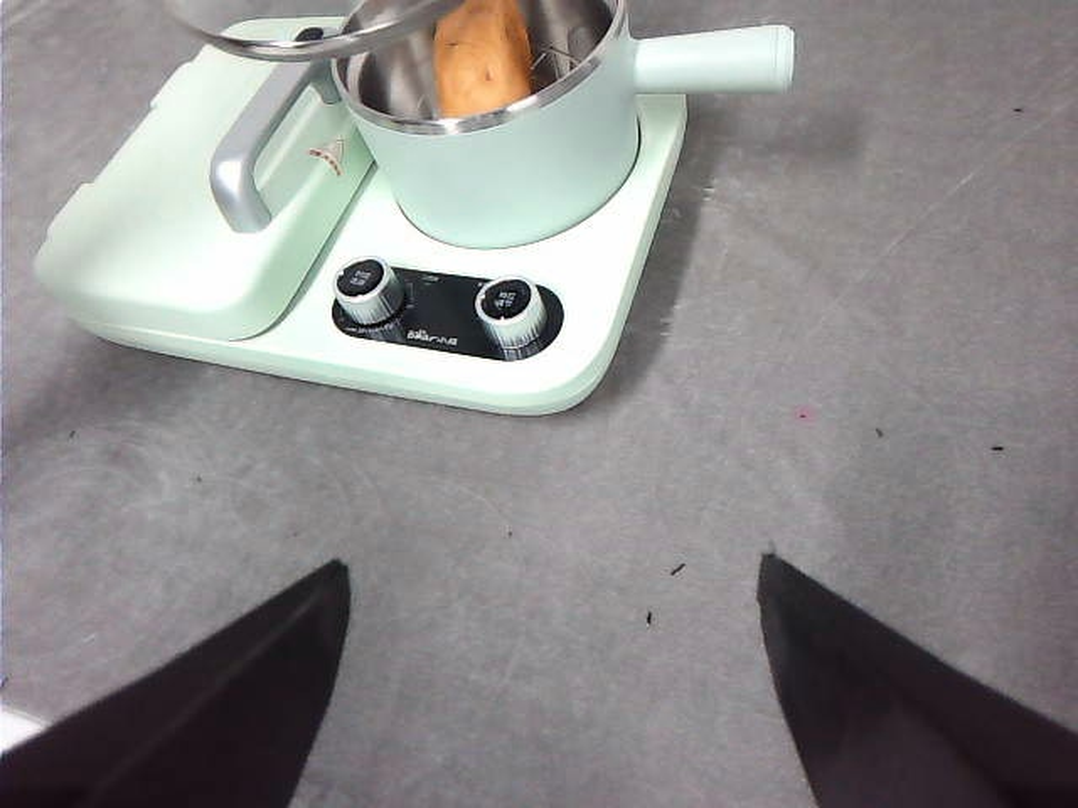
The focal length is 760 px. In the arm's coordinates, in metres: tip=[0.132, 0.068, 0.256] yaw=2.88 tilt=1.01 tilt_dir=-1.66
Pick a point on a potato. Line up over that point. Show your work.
Potato: pixel (480, 42)
Spot straight below the gripper: (704, 804)
Offset right in the picture ≈ -0.060 m
Offset up in the picture ≈ 0.325 m
Picture right, in the arm's axes = (cos(yaw), sin(yaw)) = (cos(2.88), sin(2.88)) = (-0.966, 0.259)
Picture up, in the arm's axes = (-sin(yaw), cos(yaw)) = (-0.259, -0.966)
Move = offset right × picture right + offset up × picture up = -0.060 × (-0.966, 0.259) + 0.325 × (-0.259, -0.966) = (-0.026, -0.329) m
New position = tip + move = (0.132, 0.068) + (-0.026, -0.329) = (0.106, -0.261) m
Distance to move = √((-0.026)² + (-0.329)²) = 0.330 m
Lined up to begin with (within 0.02 m)? 0.330 ≥ 0.02, so no
